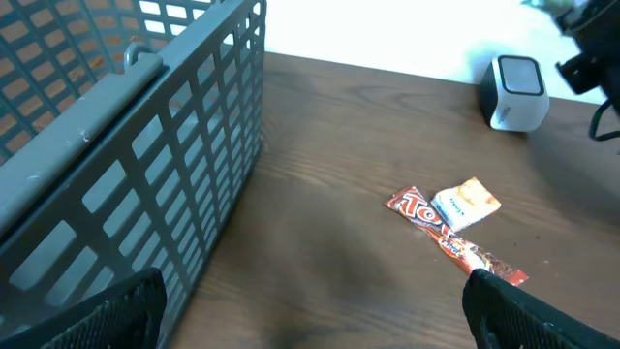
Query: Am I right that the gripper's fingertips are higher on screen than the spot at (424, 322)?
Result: yes
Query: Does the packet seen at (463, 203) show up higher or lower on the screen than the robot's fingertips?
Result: higher
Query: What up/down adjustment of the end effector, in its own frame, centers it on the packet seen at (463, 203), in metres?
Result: down by 0.139 m
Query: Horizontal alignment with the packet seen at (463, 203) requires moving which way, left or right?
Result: right
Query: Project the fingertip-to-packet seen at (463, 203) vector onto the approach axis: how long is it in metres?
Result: 0.278 m
